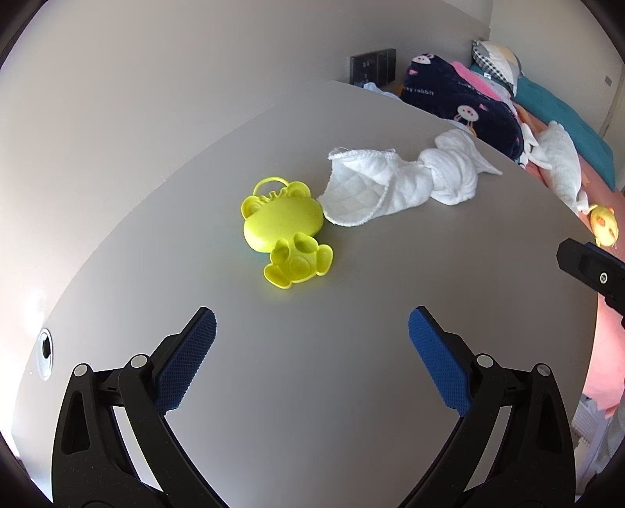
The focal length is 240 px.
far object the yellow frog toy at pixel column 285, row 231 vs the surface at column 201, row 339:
The yellow frog toy at pixel column 285, row 231
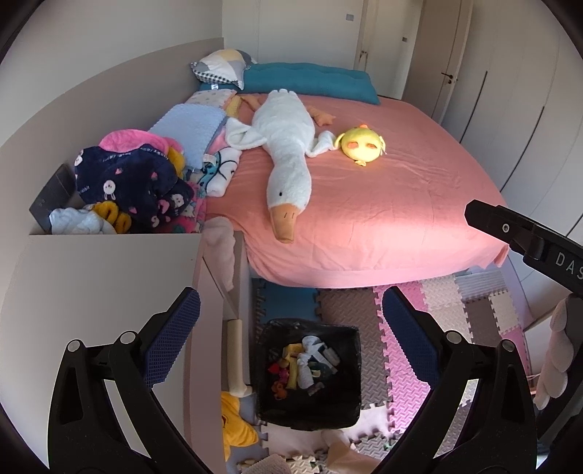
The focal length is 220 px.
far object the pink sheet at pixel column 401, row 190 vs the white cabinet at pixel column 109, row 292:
The pink sheet
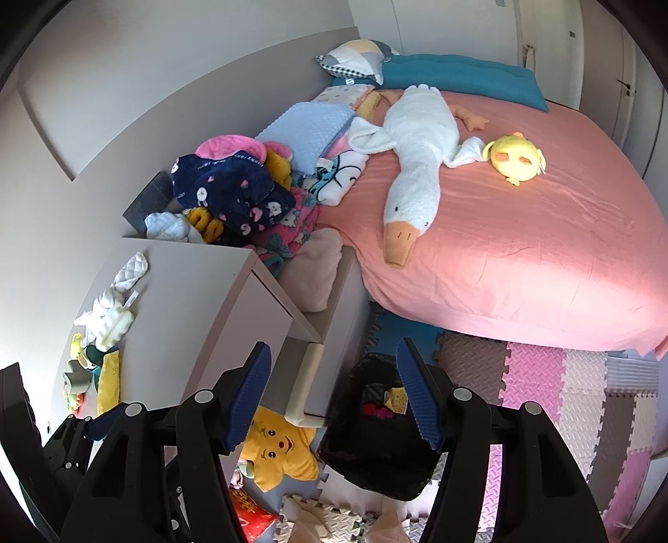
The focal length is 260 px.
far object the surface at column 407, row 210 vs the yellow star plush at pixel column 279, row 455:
The yellow star plush at pixel column 279, row 455
